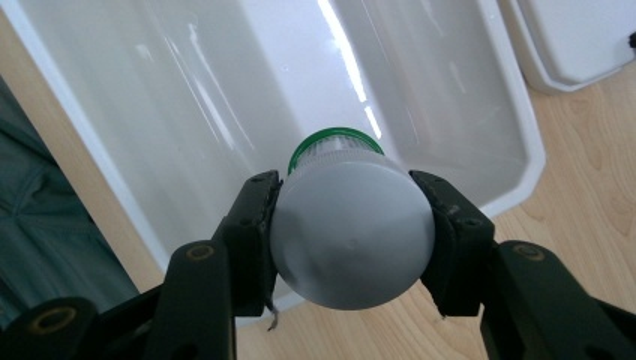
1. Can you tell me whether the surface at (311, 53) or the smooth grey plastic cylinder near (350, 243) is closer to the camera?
smooth grey plastic cylinder near (350, 243)
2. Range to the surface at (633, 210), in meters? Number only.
0.275
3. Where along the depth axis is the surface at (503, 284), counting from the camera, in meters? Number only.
0.064
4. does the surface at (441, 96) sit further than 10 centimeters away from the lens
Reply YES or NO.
YES
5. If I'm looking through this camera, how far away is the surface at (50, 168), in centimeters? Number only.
35.7
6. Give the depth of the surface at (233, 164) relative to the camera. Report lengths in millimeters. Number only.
267
